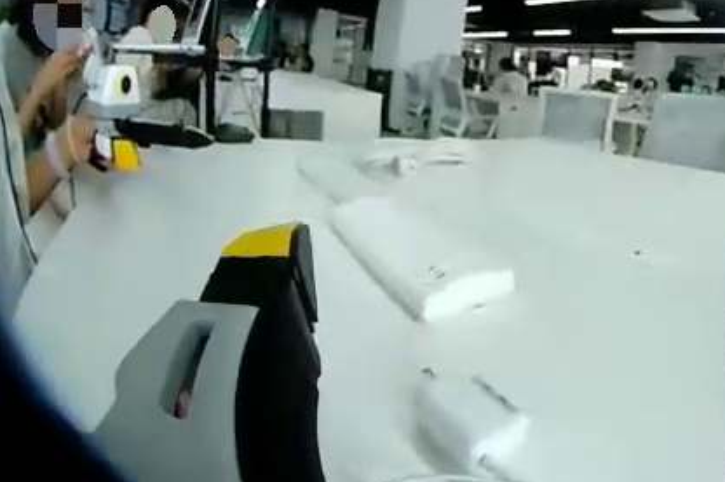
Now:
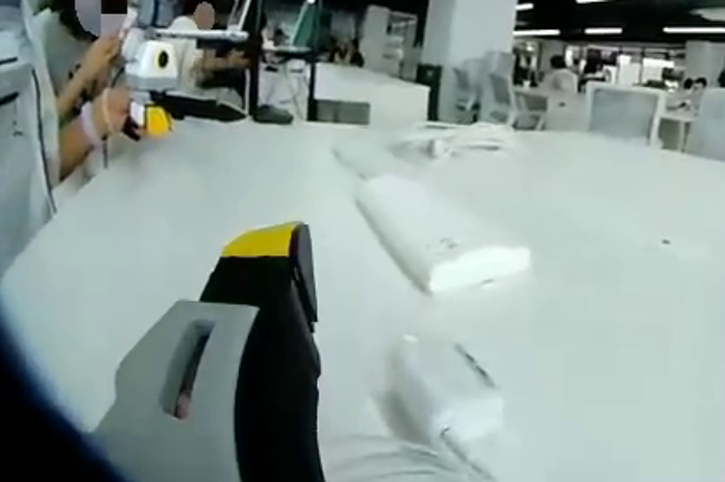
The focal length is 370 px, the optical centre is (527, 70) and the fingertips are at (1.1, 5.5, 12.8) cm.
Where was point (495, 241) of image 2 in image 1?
[480, 264]
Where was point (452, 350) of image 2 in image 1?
[469, 381]
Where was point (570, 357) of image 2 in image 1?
[570, 372]
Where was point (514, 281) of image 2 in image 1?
[504, 303]
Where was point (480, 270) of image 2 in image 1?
[469, 295]
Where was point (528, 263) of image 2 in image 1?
[513, 284]
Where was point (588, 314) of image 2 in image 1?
[578, 329]
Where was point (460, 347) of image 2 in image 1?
[477, 378]
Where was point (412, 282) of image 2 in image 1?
[404, 310]
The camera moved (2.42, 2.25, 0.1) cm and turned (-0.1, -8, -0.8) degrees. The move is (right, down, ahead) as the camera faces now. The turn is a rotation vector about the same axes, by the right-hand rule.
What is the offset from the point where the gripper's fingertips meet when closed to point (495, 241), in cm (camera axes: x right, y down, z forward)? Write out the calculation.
Match in image 1: (480, 264)
Lens distortion: too large to triangulate
Estimated depth ≈ 27.3 cm
Right of the camera ≈ -2.5 cm
Down from the camera ≈ 13.7 cm
Offset = (right, down, depth) − fingertips = (-2.5, 13.7, 27.3) − (1.1, 5.5, 12.8) = (-3.6, 8.2, 14.5) cm
If I closed now, would that point be between the fingertips? no
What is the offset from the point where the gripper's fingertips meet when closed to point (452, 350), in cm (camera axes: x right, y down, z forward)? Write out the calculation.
Match in image 1: (469, 381)
Lens distortion: large, but it mostly cancels out here
Without the rotation = (469, 381) rotated by (0.1, 8, 0.8) degrees = (517, 375)
Parallax in x = 517 − 452 = 65 px
Pixels from centre = 517 − 527 = -10 px
Depth = (focal length × move right − pixels from centre × move ahead) ÷ parallax = (370 × 2.42 − (-10) × 0.1) ÷ 65 = (895.4 − (-1)) ÷ 65 = 896.4 ÷ 65 = 13.8 cm
Right of the camera ≈ -3.6 cm
Down from the camera ≈ 13.6 cm
Offset = (right, down, depth) − fingertips = (-3.6, 13.6, 13.8) − (1.1, 5.5, 12.8) = (-4.7, 8.1, 1.0) cm
If I closed now, would that point be between the fingertips? no
